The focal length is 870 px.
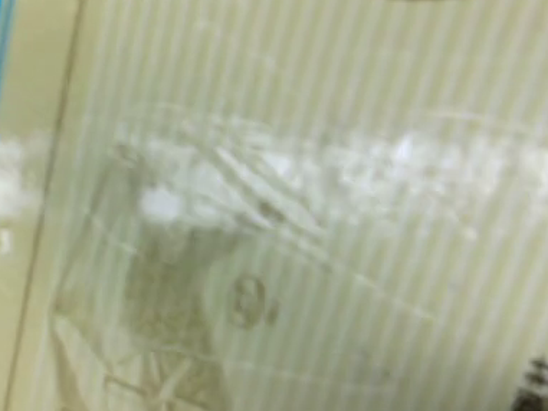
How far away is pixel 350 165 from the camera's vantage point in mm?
134

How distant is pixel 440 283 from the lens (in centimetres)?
12.8

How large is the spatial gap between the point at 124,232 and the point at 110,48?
30mm

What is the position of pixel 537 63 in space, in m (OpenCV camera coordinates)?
(0.035, -0.019, 0.123)

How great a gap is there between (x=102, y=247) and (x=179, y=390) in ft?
0.088

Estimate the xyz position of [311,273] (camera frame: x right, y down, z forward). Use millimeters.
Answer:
(6, 11, 134)

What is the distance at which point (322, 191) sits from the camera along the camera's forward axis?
13.5 centimetres

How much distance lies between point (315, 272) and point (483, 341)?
0.086 feet

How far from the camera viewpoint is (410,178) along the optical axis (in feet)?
0.430

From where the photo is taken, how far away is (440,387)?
0.127 meters

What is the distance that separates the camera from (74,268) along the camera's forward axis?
0.143m

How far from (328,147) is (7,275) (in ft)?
0.192

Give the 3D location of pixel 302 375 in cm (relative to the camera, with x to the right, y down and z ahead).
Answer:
(0.4, 2.6, 13.4)

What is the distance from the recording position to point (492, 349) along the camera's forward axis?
0.126 metres

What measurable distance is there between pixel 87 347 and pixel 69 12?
5.5 centimetres

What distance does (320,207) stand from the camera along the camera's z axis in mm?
135

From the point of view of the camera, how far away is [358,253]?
0.434 ft
